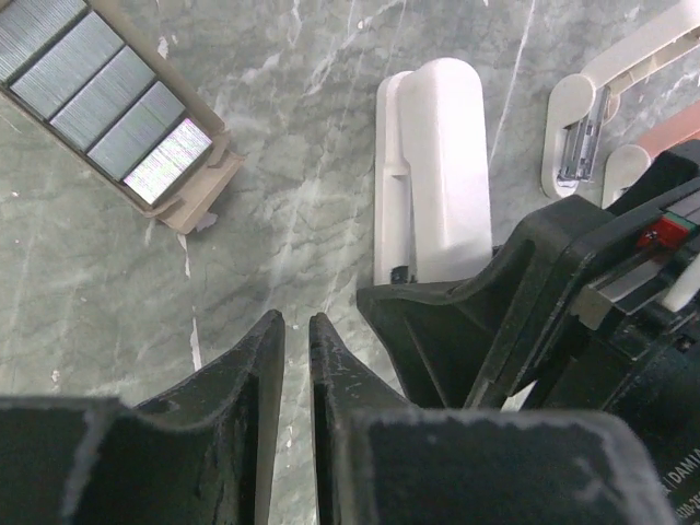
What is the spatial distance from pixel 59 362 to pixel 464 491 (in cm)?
16.0

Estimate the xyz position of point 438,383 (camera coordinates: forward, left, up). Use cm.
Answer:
(16.4, -3.0, -4.1)

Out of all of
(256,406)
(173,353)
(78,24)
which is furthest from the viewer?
(173,353)

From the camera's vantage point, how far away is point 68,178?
0.145 meters

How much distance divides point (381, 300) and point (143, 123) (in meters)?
0.106

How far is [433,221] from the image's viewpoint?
7.39 inches

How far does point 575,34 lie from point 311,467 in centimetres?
28.0

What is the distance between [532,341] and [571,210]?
0.104 feet

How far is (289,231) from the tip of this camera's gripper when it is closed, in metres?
0.055

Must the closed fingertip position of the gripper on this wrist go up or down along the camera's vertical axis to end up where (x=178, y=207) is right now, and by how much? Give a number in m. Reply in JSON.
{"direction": "up", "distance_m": 0.038}

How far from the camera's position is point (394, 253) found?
21.7 cm

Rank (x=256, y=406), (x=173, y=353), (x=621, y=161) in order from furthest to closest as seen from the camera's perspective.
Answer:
(x=621, y=161) → (x=173, y=353) → (x=256, y=406)

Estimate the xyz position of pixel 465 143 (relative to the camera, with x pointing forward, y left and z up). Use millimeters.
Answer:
(189, -45, 46)

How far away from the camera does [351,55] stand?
7.82 inches

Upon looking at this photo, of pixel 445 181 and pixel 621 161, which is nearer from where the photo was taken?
pixel 445 181

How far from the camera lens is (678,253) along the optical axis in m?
0.107

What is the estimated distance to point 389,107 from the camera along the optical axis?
20.4 cm

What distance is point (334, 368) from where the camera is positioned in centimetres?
9.6

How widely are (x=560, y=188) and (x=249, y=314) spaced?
0.648 feet

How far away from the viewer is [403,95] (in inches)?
7.83

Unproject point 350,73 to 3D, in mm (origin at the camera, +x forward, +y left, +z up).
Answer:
(200, 0, 80)

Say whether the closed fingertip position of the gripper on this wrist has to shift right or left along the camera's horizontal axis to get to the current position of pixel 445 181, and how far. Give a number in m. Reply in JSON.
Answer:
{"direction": "right", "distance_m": 0.054}

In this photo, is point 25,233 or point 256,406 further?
point 25,233

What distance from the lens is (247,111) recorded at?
0.578 feet

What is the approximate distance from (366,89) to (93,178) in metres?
0.118

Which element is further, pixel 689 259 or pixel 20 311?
pixel 20 311

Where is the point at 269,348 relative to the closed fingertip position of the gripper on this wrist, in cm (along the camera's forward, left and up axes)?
(-3.9, 0.2, -0.2)
